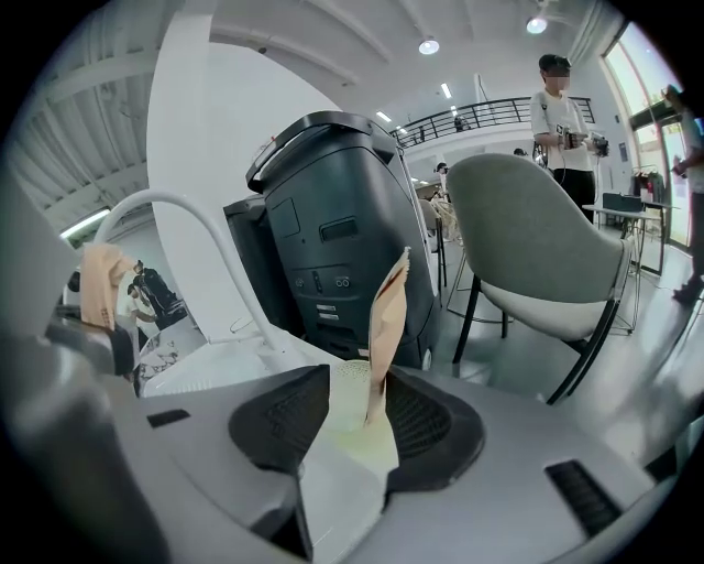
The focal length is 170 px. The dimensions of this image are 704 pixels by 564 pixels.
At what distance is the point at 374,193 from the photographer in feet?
1.355

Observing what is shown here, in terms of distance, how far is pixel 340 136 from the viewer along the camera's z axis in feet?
1.170

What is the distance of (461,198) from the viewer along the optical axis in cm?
30.5

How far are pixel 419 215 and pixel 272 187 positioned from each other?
59.9 cm

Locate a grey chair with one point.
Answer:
(539, 243)

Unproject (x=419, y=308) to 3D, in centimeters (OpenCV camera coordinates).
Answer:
(23.5, 9.1, 57.6)

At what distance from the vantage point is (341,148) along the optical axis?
1.213 feet

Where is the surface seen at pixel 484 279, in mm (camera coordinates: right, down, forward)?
(323, -11, 352)

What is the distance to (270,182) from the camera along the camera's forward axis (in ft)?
1.740

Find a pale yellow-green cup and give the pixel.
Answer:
(350, 435)

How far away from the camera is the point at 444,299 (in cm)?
122.7

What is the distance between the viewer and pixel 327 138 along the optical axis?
1.193 ft

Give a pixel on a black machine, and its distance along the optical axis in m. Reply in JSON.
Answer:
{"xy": [331, 232], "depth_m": 0.472}

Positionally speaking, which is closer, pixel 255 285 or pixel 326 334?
pixel 326 334

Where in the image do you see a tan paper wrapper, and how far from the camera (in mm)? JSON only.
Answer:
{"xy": [387, 332], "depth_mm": 94}

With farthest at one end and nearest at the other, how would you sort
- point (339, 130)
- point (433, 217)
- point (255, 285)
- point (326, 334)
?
1. point (433, 217)
2. point (255, 285)
3. point (326, 334)
4. point (339, 130)

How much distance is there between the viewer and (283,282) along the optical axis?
3.076 feet

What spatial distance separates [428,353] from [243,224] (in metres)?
1.148

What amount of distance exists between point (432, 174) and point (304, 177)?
5431mm

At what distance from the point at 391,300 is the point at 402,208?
475 millimetres

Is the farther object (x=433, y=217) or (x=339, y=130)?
(x=433, y=217)
